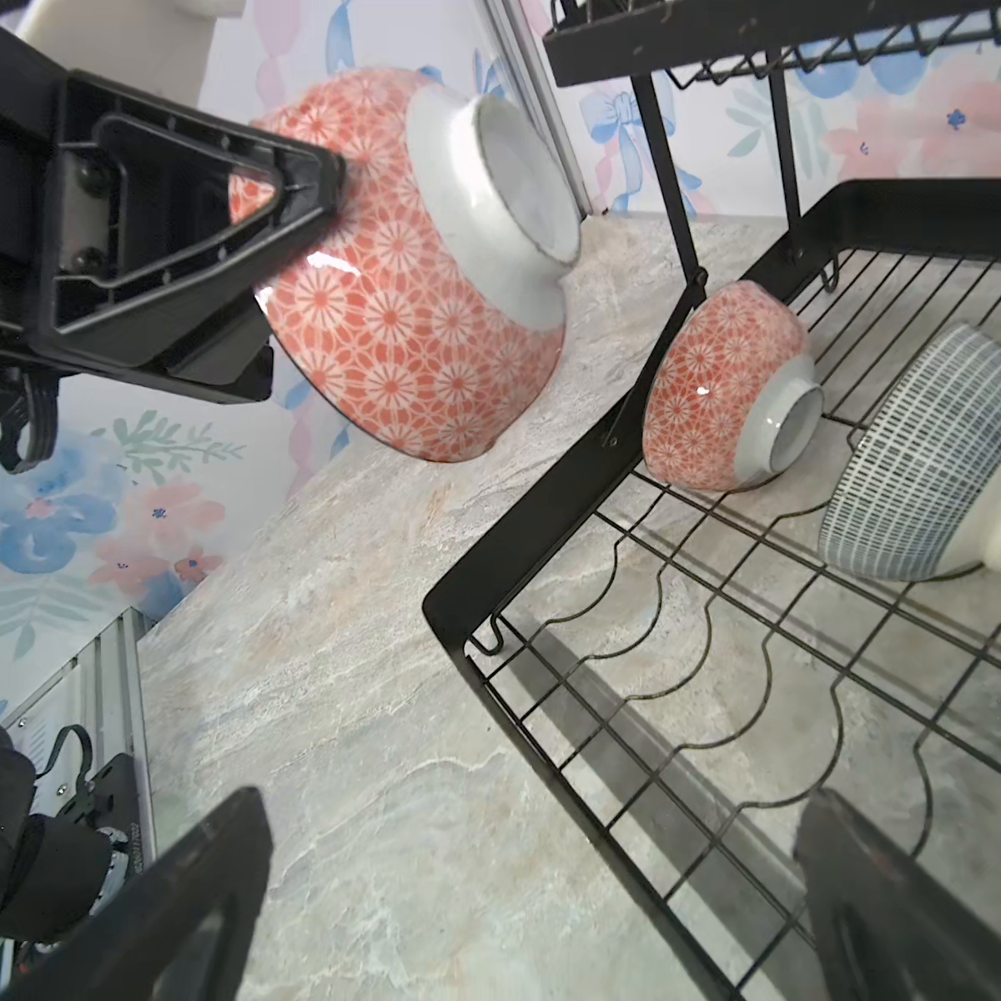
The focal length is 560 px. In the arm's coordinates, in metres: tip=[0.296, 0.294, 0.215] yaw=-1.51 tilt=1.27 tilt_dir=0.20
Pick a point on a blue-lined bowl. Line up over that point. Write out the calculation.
Blue-lined bowl: at (936, 451)
Where the gripper would land: (747, 977)
Gap right in the image ≈ 0.121 m
Gap up in the image ≈ 0.134 m
Image right, in the arm's axes = (cos(yaw), sin(yaw)) = (cos(-1.51), sin(-1.51)) = (0.061, -0.998)
Image up, in the arm's axes = (-sin(yaw), cos(yaw)) = (0.998, 0.061)
Move = gap right × image right + gap up × image up = 0.121 × (0.061, -0.998) + 0.134 × (0.998, 0.061) = (0.141, -0.113) m
Goal = tip + move = (0.296, 0.294) + (0.141, -0.113) = (0.437, 0.181) m
Distance to move = √(0.141² + (-0.113)²) = 0.181 m
Already lined up (within 0.02 m)? 0.181 ≥ 0.02, so no
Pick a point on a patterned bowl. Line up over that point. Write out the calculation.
Patterned bowl: at (406, 294)
Where the gripper would land: (747, 977)
Gap right in the image ≈ -0.017 m
Gap up in the image ≈ 0.103 m
Image right, in the arm's axes = (cos(yaw), sin(yaw)) = (cos(-1.51), sin(-1.51)) = (0.061, -0.998)
Image up, in the arm's axes = (-sin(yaw), cos(yaw)) = (0.998, 0.061)
Move = gap right × image right + gap up × image up = -0.017 × (0.061, -0.998) + 0.103 × (0.998, 0.061) = (0.102, 0.023) m
Goal = tip + move = (0.296, 0.294) + (0.102, 0.023) = (0.398, 0.317) m
Distance to move = √(0.102² + 0.023²) = 0.105 m
Already lined up (within 0.02 m)? 0.105 ≥ 0.02, so no
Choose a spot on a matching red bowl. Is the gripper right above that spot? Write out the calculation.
Matching red bowl: at (719, 390)
Where the gripper would land: (747, 977)
Gap right in the image ≈ 0.055 m (measured parallel to the ground, though from here the point appears left of the landing spot)
Gap up in the image ≈ 0.205 m
Image right, in the arm's axes = (cos(yaw), sin(yaw)) = (cos(-1.51), sin(-1.51)) = (0.061, -0.998)
Image up, in the arm's axes = (-sin(yaw), cos(yaw)) = (0.998, 0.061)
Move = gap right × image right + gap up × image up = 0.055 × (0.061, -0.998) + 0.205 × (0.998, 0.061) = (0.208, -0.042) m
Goal = tip + move = (0.296, 0.294) + (0.208, -0.042) = (0.504, 0.252) m
Distance to move = √(0.208² + (-0.042)²) = 0.212 m
Lined up (within 0.02 m)? 0.212 ≥ 0.02, so no
